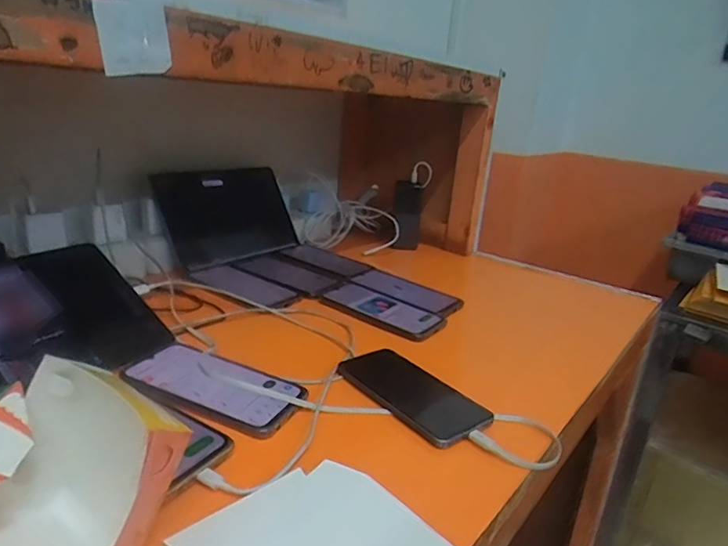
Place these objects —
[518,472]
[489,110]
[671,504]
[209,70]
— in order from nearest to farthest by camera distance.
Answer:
[518,472]
[209,70]
[489,110]
[671,504]

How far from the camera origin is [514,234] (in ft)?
5.040

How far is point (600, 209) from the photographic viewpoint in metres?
1.356

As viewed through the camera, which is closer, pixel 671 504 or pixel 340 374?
pixel 340 374

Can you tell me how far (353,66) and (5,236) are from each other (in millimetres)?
477

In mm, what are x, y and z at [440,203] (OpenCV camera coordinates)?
(151, -138, 1014)

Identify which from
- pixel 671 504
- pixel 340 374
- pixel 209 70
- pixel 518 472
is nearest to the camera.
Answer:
pixel 518 472

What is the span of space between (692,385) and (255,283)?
106.3 cm

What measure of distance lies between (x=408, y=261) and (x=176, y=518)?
710mm

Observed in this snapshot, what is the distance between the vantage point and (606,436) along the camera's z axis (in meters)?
0.855

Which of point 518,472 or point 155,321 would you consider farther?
point 155,321

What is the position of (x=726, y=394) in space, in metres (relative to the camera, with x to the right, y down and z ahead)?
(0.835, 0.279, 1.175)

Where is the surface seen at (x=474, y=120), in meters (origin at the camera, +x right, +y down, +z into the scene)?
(0.198, -0.273, 0.918)

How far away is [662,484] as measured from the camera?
39.33 inches

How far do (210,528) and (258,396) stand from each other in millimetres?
140

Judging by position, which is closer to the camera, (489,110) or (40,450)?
(40,450)

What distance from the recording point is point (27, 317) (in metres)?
0.496

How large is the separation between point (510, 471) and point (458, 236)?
0.628 m

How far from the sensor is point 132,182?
0.764 m

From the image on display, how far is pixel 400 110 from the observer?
3.168ft

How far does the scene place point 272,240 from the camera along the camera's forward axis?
0.979 metres

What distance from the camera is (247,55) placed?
0.512 m

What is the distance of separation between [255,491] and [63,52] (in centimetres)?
35.9
